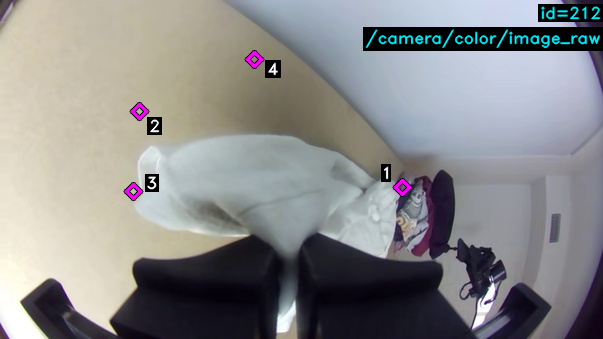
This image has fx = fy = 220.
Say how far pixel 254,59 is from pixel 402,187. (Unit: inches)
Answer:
~28.0 in
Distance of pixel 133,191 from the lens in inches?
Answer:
~5.6 in
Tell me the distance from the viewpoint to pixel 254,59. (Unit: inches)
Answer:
~9.5 in
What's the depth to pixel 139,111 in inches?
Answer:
~5.7 in
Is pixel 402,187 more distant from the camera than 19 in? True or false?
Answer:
True
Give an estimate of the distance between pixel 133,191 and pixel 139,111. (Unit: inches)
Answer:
~2.6 in
